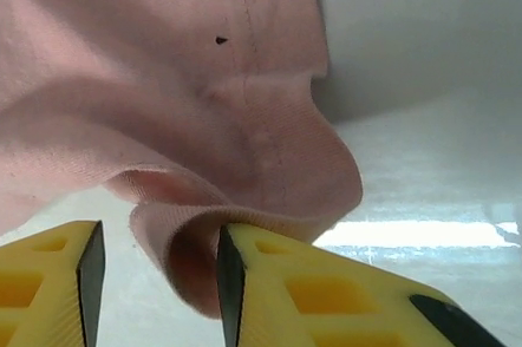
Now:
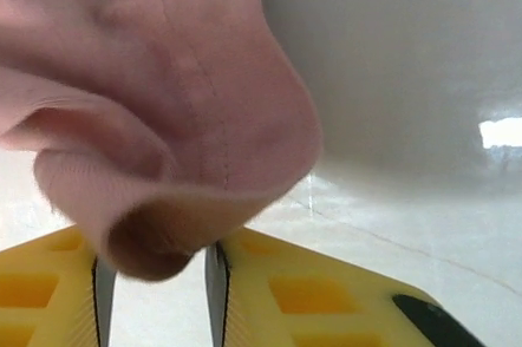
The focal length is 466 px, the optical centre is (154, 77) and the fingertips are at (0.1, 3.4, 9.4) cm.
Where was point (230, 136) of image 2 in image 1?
[290, 197]
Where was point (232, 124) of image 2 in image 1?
[292, 187]
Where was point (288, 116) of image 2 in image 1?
[337, 177]
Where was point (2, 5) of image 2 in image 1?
[125, 79]
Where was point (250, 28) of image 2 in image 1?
[304, 108]
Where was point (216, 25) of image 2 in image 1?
[280, 104]
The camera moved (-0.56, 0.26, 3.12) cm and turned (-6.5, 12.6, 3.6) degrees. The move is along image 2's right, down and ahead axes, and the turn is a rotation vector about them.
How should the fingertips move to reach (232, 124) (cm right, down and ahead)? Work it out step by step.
Match in image 1: (292, 187)
Lens distortion: small
Without the rotation = (292, 187) rotated by (6.5, -12.6, -3.6) degrees = (189, 124)
Disparity in x = 189 − 232 = -43 px
Pixels from centre = 189 − 154 = 35 px
Depth = (focal length × move right − pixels from centre × move ahead) ÷ disparity = (466 × (-0.56) − 35 × 3.12) ÷ (-43) = (-260.96 − 109.2) ÷ (-43) = -370.16 ÷ (-43) = 8.6 cm
Right of the camera = (x − centre x) × depth ÷ focal length = (232 − 154) × 8.6 ÷ 466 = 1.4 cm
Down from the camera = (y − centre y) × depth ÷ focal length = (124 − 77) × 8.6 ÷ 466 = 0.9 cm
From the fingertips = (right, down, depth) − fingertips = (1.4, 0.9, 8.6) − (0.1, 3.4, 9.4) = (1.3, -2.5, -0.8) cm
Between the fingers? no
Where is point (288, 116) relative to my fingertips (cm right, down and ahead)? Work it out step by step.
Match in image 1: (337, 177)
Lens distortion: small
Without the rotation = (337, 177) rotated by (6.5, -12.6, -3.6) degrees = (228, 111)
Disparity in x = 228 − 288 = -60 px
Pixels from centre = 228 − 154 = 74 px
Depth = (focal length × move right − pixels from centre × move ahead) ÷ disparity = (466 × (-0.56) − 74 × 3.12) ÷ (-60) = (-260.96 − 230.88) ÷ (-60) = -491.84 ÷ (-60) = 8.2 cm
Right of the camera = (x − centre x) × depth ÷ focal length = (288 − 154) × 8.2 ÷ 466 = 2.4 cm
Down from the camera = (y − centre y) × depth ÷ focal length = (116 − 77) × 8.2 ÷ 466 = 0.7 cm
From the fingertips = (right, down, depth) − fingertips = (2.4, 0.7, 8.2) − (0.1, 3.4, 9.4) = (2.3, -2.7, -1.2) cm
Between the fingers? no
